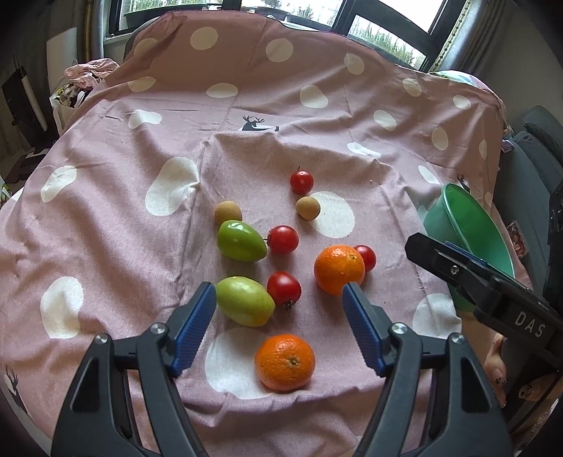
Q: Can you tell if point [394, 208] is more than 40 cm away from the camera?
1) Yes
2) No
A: 2
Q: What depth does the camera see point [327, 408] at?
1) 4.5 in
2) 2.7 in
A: 1
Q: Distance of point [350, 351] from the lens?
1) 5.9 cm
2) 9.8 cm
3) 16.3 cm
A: 3
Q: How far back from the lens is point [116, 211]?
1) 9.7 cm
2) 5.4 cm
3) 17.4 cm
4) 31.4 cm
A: 3
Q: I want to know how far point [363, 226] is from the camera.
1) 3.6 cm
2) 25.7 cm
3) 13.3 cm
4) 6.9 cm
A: 2
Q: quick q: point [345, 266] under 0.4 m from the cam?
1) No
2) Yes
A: 2
